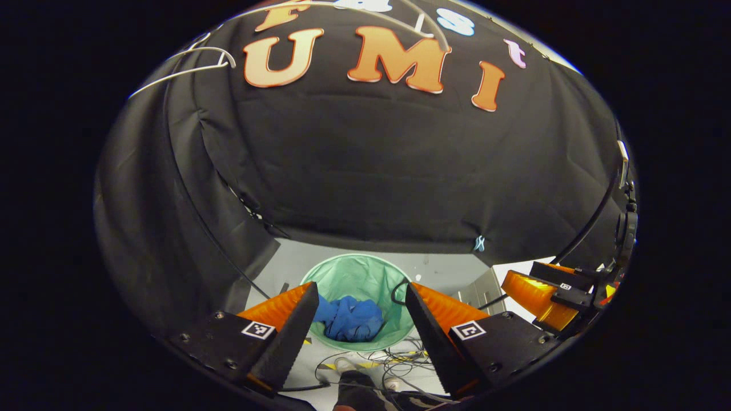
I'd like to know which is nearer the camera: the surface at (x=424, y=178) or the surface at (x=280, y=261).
It's the surface at (x=424, y=178).
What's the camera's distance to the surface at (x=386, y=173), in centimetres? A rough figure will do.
It's 76 cm away.
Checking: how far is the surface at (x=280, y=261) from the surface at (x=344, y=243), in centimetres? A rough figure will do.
approx 45 cm
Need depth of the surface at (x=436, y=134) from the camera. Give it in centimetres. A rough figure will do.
Its depth is about 60 cm.
